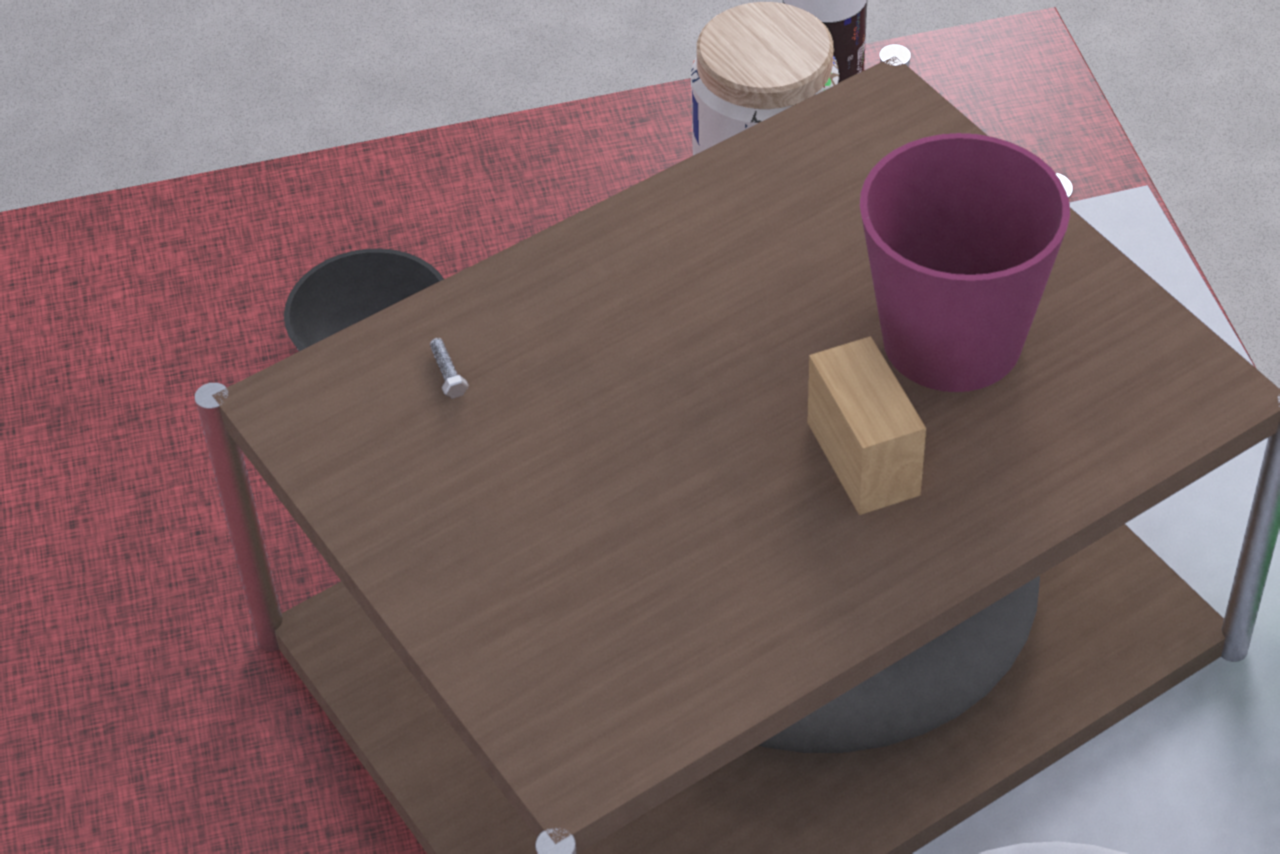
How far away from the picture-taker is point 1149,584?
120.2 centimetres

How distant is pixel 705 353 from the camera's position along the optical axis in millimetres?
1086

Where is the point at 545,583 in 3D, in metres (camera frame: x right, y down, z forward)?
(-0.038, 0.063, 1.008)

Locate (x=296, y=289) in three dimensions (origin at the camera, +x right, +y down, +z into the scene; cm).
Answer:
(-18.3, -7.3, 133.4)

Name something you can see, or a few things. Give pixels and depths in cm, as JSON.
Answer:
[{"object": "cup", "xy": [961, 231], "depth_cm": 108.0}]

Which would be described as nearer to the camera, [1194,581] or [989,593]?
[989,593]

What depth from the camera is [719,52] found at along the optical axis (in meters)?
1.30

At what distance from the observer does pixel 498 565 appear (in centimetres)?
101.5

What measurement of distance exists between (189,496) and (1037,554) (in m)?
0.47

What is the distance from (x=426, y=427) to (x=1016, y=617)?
0.30m

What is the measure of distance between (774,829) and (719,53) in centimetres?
41.4

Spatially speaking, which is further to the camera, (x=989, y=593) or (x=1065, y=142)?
(x=1065, y=142)

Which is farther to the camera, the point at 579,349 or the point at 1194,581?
the point at 1194,581

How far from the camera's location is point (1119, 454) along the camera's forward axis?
104.2 cm

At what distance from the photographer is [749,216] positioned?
1.14m

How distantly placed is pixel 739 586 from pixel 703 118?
0.38 metres

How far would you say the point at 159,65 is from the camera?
262.0cm

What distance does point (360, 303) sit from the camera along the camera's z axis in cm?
135.5
